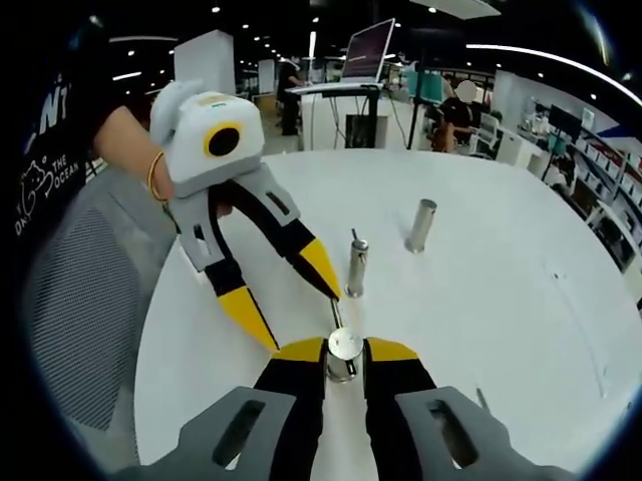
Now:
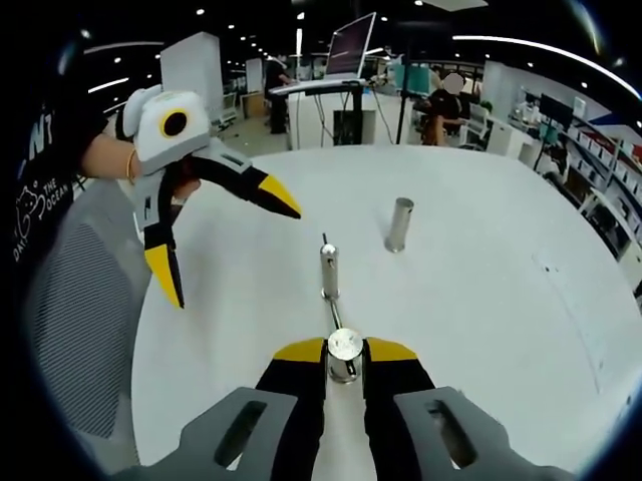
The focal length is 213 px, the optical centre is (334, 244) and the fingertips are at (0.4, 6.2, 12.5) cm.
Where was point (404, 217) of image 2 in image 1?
[427, 217]
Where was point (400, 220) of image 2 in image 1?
[423, 221]
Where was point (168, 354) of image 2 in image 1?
[173, 350]
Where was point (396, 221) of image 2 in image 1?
[419, 222]
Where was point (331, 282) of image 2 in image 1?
[357, 278]
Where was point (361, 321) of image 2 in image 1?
[378, 319]
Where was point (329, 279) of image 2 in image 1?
[355, 274]
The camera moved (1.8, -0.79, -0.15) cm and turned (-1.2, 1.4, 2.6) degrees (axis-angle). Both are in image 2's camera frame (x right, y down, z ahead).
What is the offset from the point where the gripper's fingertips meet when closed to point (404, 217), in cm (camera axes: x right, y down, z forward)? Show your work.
In image 1: (427, 217)
Lens distortion: too large to triangulate
Estimated depth ≈ 21.1 cm
Right of the camera ≈ 7.2 cm
Down from the camera ≈ -2.9 cm
From the fingertips = (right, down, depth) - fingertips = (7.2, -2.9, 21.1) - (0.4, 6.2, 12.5) = (6.8, -9.1, 8.6) cm
Between the fingers? no
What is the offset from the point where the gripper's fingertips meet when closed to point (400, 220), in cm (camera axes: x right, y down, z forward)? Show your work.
In image 1: (423, 221)
Lens distortion: too large to triangulate
Estimated depth ≈ 21.6 cm
Right of the camera ≈ 7.0 cm
Down from the camera ≈ -2.5 cm
From the fingertips = (right, down, depth) - fingertips = (7.0, -2.5, 21.6) - (0.4, 6.2, 12.5) = (6.6, -8.7, 9.1) cm
Between the fingers? no
